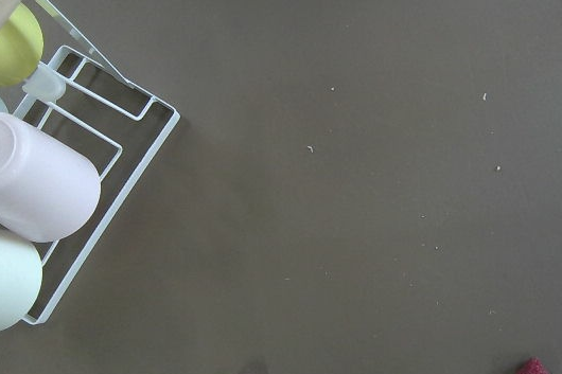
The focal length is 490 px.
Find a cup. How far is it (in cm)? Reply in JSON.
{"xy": [9, 261], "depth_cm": 33.5}
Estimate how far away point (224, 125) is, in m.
0.469
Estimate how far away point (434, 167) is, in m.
0.464
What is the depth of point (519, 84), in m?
0.478
